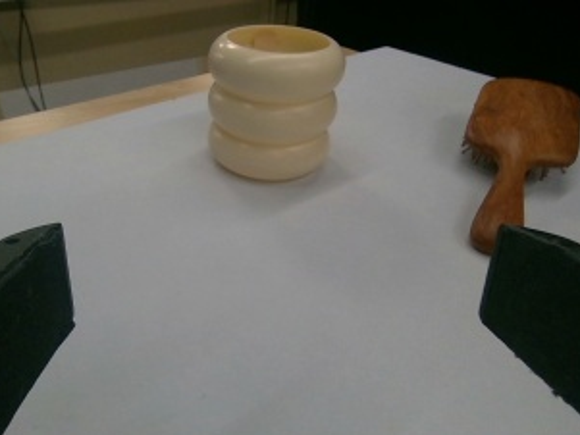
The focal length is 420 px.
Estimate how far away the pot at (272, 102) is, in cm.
32.4
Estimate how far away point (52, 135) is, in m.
0.396
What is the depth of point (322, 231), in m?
0.292
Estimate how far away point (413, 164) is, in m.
0.369
